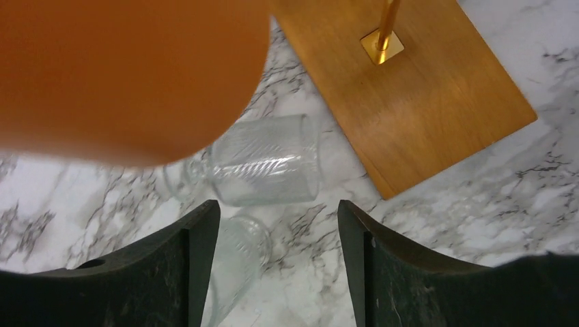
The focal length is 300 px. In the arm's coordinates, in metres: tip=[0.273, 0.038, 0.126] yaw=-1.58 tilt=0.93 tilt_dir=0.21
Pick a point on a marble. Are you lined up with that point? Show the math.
Marble: at (491, 211)
Where the gripper would land, going straight down: (322, 189)
Gap right in the image ≈ 0.133 m
Gap up in the image ≈ -0.017 m
Image right, in the arm's axes = (cos(yaw), sin(yaw)) = (cos(-1.58), sin(-1.58)) = (-0.009, -1.000)
Image up, in the arm's axes = (-sin(yaw), cos(yaw)) = (1.000, -0.009)
Move = gap right × image right + gap up × image up = 0.133 × (-0.009, -1.000) + (-0.017) × (1.000, -0.009) = (-0.018, -0.133) m
Target = tip + move = (0.273, 0.038) + (-0.018, -0.133) = (0.255, -0.095) m
Length of the move = √((-0.018)² + (-0.133)²) = 0.134 m
Lined up (within 0.02 m)? 0.134 ≥ 0.02, so no
